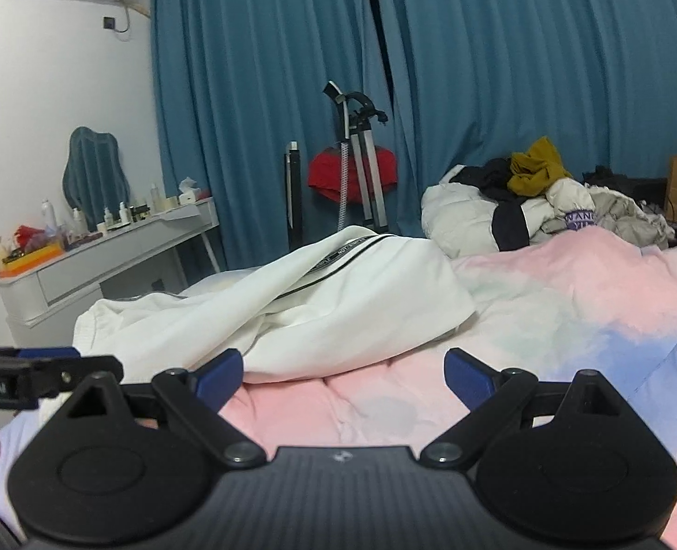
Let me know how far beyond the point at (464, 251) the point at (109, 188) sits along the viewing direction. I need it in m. 0.49 meters
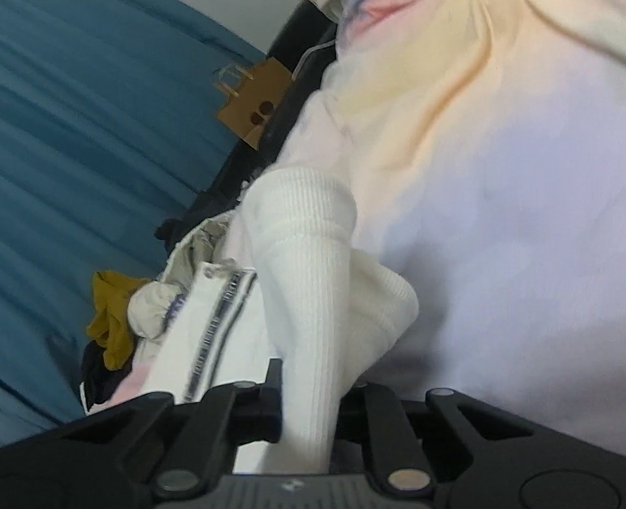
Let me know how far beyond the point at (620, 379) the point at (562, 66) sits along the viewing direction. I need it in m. 0.07 meters
